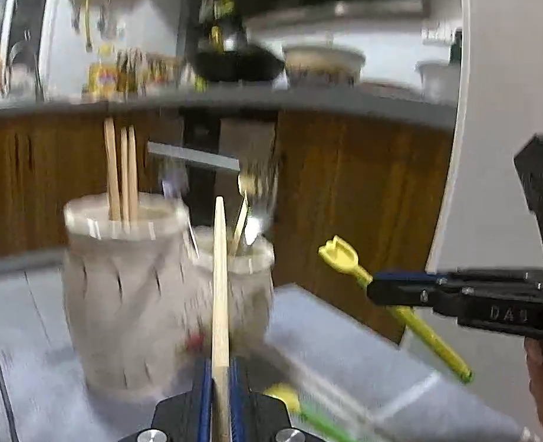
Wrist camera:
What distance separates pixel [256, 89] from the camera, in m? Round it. 0.78
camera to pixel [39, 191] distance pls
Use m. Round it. 1.36
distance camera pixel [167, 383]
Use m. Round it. 0.25
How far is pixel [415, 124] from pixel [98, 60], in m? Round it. 1.83
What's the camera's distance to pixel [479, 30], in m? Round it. 0.36
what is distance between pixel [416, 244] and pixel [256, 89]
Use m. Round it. 0.47
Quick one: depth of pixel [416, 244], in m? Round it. 0.57
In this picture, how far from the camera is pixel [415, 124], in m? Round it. 0.55
